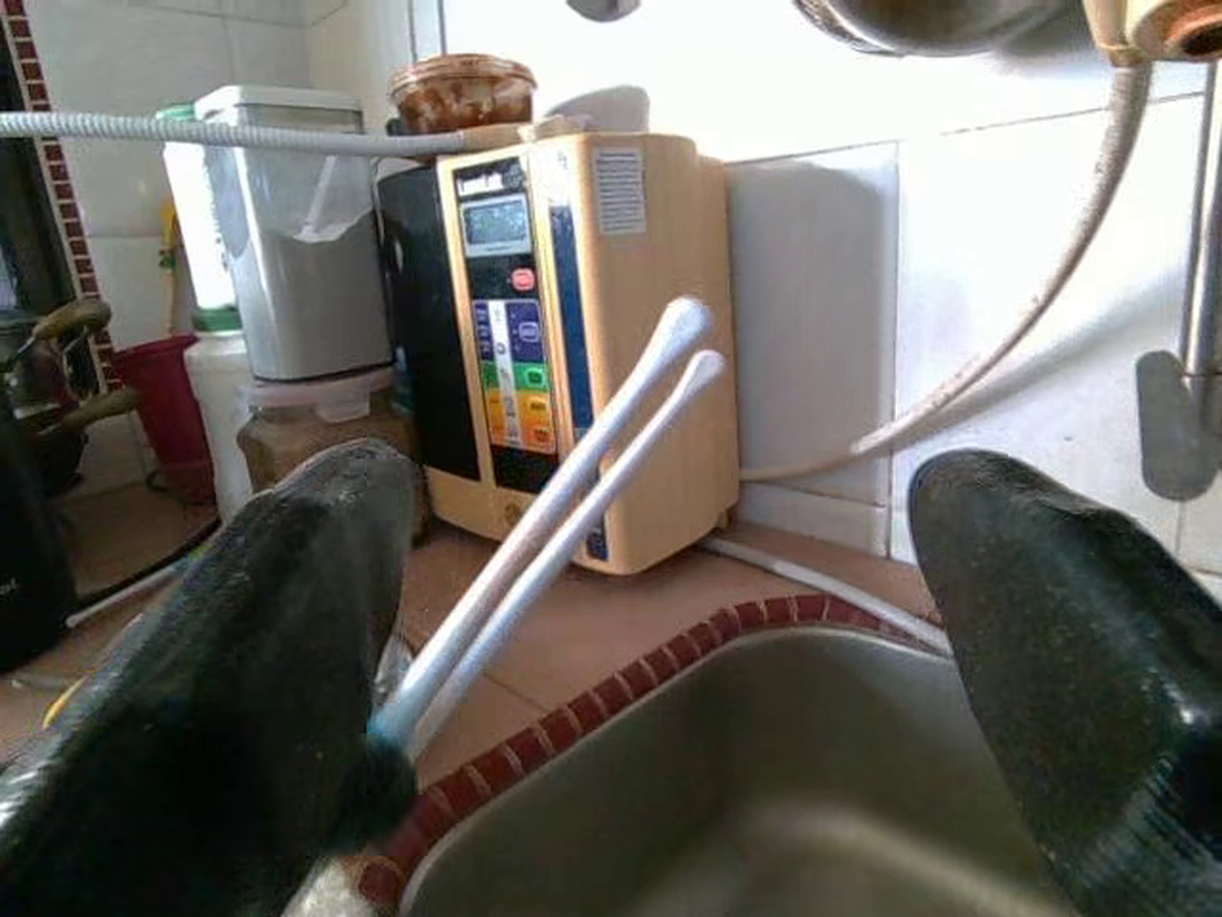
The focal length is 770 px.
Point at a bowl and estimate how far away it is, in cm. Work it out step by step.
Pixel: (443, 94)
Edges: (392, 100), (532, 82)
Span in pixels = sqrt((532 - 392)^2 + (100 - 82)^2) = 141 px
Real span ≈ 10.9 cm
Distance from the camera = focal length * real span / span in pixels = 770 * 10.9 / 141 = 59.5 cm
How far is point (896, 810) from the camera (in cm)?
46.1
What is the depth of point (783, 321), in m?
0.555
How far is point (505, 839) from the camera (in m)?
0.365
